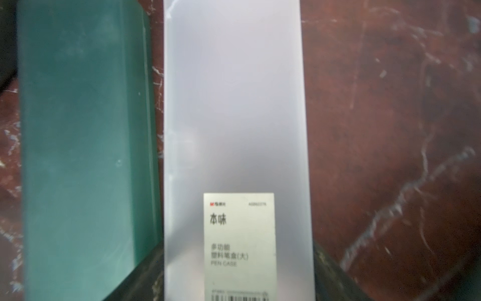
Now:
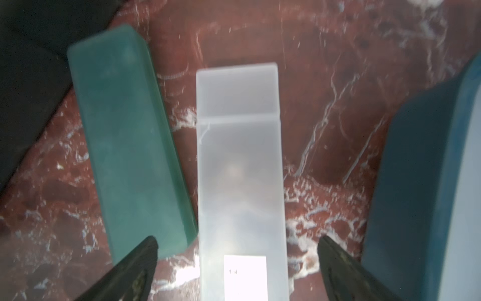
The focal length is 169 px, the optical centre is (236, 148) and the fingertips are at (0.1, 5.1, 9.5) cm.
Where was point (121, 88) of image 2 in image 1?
[85, 80]
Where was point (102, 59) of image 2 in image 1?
[65, 28]
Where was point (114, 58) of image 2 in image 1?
[84, 31]
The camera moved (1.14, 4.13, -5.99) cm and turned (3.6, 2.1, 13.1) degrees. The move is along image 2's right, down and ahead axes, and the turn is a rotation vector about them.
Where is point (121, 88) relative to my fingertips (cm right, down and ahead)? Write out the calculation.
Same point in image 1: (85, 80)
Lens distortion: small
Without the rotation = (85, 80) rotated by (-3.6, -2.1, -13.1) degrees = (66, 127)
Shift in x = 66 - 121 = -55 px
Pixels from centre = 66 - 236 = -170 px
Depth = (focal length * move right - pixels from centre * move ahead) / shift = (169 * 1.14 - (-170) * (-5.99)) / (-55) = (192.66 - 1018.3) / (-55) = -825.64 / (-55) = 15.0 cm
Right of the camera: about -10.2 cm
Down from the camera: about -5.0 cm
From the fingertips = (right, down, depth) - fingertips = (-10.2, -5.0, 15.0) - (0.1, 5.1, 9.5) = (-10.3, -10.1, 5.5) cm
Would the fingertips close on that exact spot? no
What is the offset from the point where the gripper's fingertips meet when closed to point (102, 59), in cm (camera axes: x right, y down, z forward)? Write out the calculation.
Same point in image 1: (65, 28)
Lens distortion: small
Without the rotation = (65, 28) rotated by (-3.6, -2.1, -13.1) degrees = (36, 81)
Shift in x = 36 - 102 = -66 px
Pixels from centre = 36 - 236 = -200 px
Depth = (focal length * move right - pixels from centre * move ahead) / shift = (169 * 1.14 - (-200) * (-5.99)) / (-66) = (192.66 - 1198) / (-66) = -1005.34 / (-66) = 15.2 cm
Right of the camera: about -12.1 cm
Down from the camera: about -7.5 cm
From the fingertips = (right, down, depth) - fingertips = (-12.1, -7.5, 15.2) - (0.1, 5.1, 9.5) = (-12.2, -12.6, 5.7) cm
Would the fingertips close on that exact spot? no
